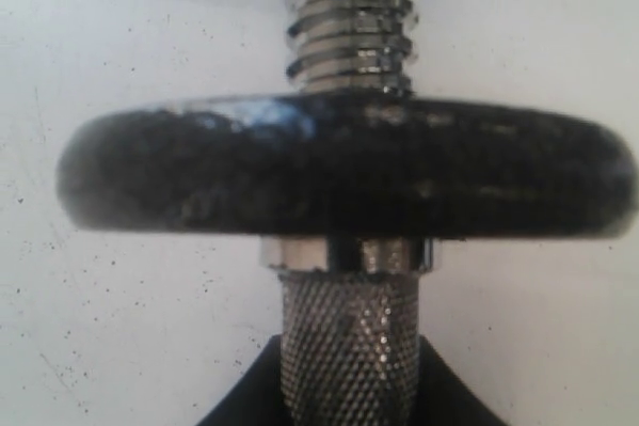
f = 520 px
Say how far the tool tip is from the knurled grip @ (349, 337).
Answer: That's about 4.3 centimetres.
